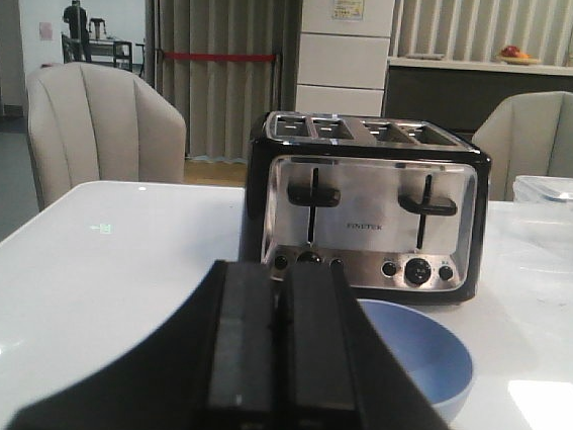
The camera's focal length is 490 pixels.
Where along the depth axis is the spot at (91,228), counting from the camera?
702 mm
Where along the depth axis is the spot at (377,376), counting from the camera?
80 mm
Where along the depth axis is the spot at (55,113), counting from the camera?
1407 mm
